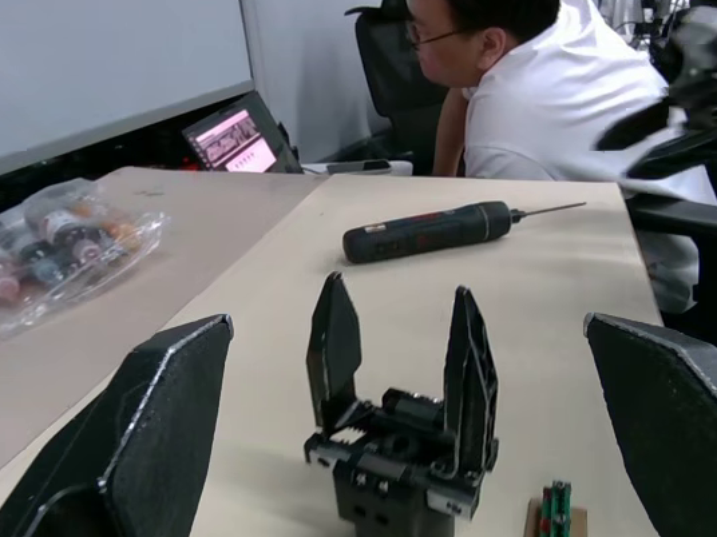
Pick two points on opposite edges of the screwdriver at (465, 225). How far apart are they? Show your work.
Real size ≈ 3.7 cm
Edges: (462, 207), (468, 244)
Size in the image = √((468 - 462)² + (244 - 207)²) = 37 px
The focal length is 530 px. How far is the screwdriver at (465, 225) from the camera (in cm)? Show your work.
Distance from the camera = focal length × real size / size in the image = 530 × 3.7 / 37 = 53.0 cm
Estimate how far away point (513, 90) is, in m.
0.802
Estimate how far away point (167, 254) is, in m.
0.569
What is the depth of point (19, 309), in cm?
45.6
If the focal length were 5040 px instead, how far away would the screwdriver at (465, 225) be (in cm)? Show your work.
Distance from the camera = focal length × real size / size in the image = 5040 × 3.7 / 37 = 504.0 cm
